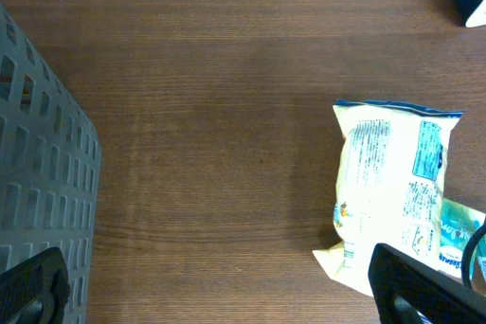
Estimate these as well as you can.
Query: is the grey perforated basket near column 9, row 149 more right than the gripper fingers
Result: no
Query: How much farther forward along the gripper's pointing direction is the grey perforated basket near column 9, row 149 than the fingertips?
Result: 9.5 cm
